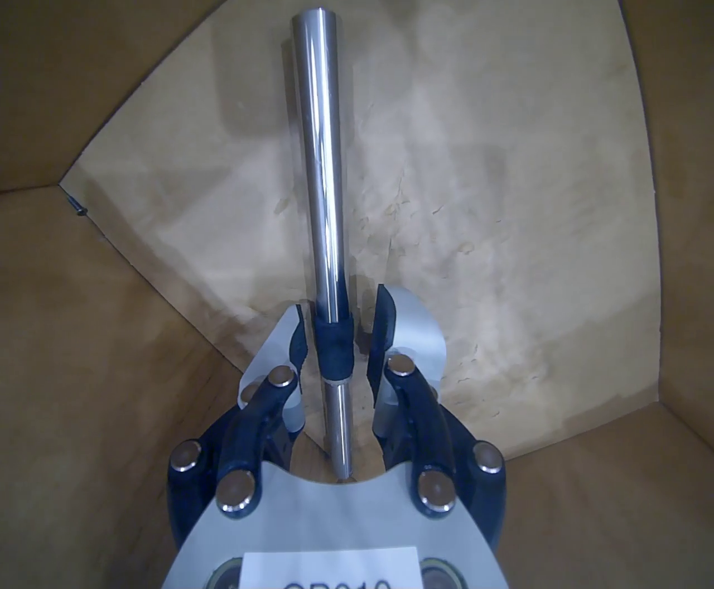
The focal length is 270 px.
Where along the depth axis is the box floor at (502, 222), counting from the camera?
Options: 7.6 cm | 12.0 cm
12.0 cm

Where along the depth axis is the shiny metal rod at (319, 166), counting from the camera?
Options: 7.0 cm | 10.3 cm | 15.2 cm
10.3 cm

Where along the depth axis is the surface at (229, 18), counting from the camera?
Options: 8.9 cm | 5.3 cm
8.9 cm

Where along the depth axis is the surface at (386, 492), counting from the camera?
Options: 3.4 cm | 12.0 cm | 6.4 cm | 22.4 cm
6.4 cm

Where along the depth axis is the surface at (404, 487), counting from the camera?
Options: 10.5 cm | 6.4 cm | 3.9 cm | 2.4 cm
6.4 cm

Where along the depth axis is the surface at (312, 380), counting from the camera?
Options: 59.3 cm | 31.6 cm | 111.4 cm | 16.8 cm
16.8 cm

